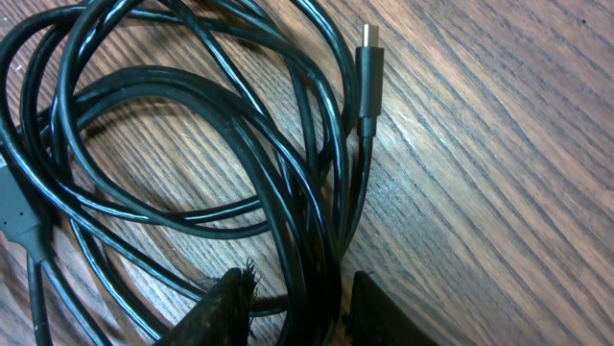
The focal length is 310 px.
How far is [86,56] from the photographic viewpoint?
109 mm

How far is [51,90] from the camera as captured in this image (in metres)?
0.127

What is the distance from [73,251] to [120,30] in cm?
9.2

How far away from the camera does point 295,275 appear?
0.092 metres

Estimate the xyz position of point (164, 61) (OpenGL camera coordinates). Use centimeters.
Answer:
(-5.7, 4.5, -12.5)

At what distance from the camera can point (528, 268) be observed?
0.111 m

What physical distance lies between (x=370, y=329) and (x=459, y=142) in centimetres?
7.7

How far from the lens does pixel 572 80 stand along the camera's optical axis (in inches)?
4.48

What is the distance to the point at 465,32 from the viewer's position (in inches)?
4.62

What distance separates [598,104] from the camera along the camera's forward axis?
0.370 feet

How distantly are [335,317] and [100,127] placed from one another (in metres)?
0.117

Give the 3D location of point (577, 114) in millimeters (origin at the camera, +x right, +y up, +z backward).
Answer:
(100, 21, -113)

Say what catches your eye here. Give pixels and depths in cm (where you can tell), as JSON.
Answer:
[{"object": "cables", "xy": [193, 144]}, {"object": "silver-tipped plug", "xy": [371, 52], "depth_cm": 10.4}]

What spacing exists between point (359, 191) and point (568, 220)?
0.251 feet

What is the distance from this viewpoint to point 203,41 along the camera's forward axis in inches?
4.39
